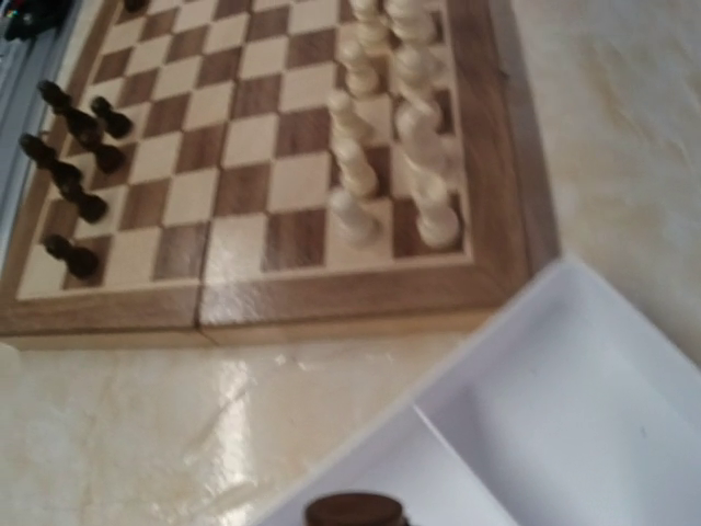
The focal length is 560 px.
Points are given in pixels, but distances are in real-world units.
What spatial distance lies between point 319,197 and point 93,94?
0.654 feet

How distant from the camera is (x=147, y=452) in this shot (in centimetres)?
25.0

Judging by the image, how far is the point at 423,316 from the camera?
0.723 feet

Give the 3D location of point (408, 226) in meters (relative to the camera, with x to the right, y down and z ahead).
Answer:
(0.027, -0.016, 0.236)

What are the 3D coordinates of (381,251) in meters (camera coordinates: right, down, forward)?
(0.015, -0.005, 0.234)

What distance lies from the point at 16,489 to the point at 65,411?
2.00 inches

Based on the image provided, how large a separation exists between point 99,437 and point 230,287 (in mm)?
106

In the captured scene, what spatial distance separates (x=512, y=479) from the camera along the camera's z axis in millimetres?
202

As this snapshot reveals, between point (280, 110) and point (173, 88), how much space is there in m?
0.083

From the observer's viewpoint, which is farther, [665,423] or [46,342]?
[46,342]

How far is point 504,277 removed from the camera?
215mm

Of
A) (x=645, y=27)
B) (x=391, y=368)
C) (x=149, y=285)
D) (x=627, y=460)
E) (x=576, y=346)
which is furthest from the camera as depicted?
(x=645, y=27)

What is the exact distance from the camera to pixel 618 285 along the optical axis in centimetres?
22.5

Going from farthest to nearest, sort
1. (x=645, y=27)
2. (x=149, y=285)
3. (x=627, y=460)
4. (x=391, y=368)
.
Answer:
(x=645, y=27)
(x=149, y=285)
(x=391, y=368)
(x=627, y=460)

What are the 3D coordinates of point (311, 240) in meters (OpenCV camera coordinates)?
(-0.015, -0.010, 0.246)

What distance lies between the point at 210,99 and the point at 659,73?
0.247 m

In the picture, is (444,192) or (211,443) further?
(211,443)

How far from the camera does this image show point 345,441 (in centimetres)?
22.9

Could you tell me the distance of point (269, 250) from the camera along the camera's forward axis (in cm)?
25.0

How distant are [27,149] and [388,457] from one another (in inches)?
9.65

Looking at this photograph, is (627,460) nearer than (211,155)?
Yes

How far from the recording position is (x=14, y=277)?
0.291 meters

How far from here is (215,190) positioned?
0.901 feet
